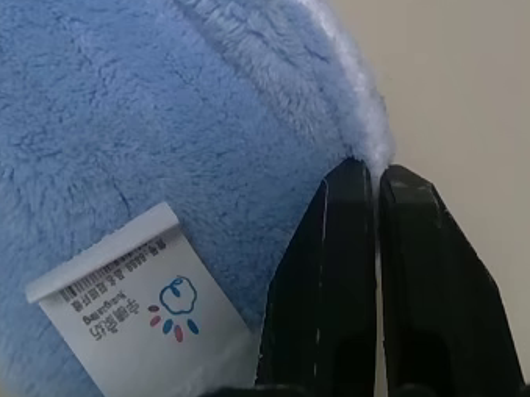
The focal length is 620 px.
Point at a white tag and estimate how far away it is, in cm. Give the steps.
Pixel: (138, 308)
Endpoints: (93, 247), (192, 372)
Span in the image = √((192 - 93)² + (372 - 247)²) = 159 px
Actual span ≈ 3.2 cm
Depth = focal length · actual span / span in the image = 620 · 3.2 / 159 = 12.5 cm
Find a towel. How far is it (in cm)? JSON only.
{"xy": [72, 35], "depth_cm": 13.0}
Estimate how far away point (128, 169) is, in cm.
13.0
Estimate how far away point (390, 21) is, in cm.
19.4
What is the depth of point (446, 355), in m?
0.078
